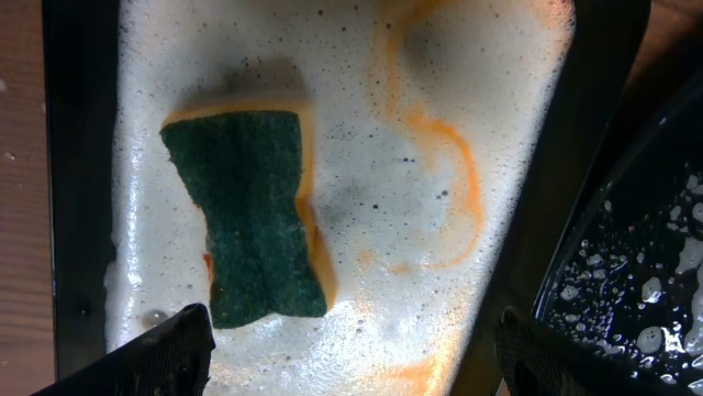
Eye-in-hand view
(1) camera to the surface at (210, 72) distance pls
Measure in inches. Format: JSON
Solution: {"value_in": 5.7}
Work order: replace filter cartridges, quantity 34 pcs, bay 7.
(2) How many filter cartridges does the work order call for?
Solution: The work order calls for 34 filter cartridges.
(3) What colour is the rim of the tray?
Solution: Black
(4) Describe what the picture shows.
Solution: A sponge with a dark green scouring side up lies in a black tray of cloudy, soapy liquid with orange streaks, with two dark gripper fingers at the bottom edge and a wet black item on the right.
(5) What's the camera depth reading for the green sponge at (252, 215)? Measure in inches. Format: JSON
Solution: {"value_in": 5.4}
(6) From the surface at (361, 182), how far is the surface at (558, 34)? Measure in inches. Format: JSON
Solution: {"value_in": 4.2}
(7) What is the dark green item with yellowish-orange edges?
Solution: A scouring sponge
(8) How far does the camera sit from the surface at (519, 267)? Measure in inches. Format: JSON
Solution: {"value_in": 7.3}
